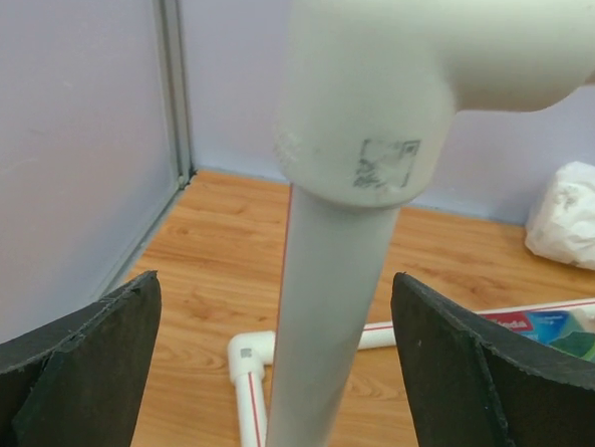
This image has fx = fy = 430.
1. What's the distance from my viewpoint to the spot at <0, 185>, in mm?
Somewhere near 367 mm.
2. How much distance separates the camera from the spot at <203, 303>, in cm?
The camera is 49.4 cm from the spot at <203, 303>.
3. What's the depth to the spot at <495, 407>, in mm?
Somewhere near 80 mm.
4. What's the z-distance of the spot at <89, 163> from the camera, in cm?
The depth is 49.0 cm.
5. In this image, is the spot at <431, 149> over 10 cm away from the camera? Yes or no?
No.
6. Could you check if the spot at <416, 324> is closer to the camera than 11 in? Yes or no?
Yes.
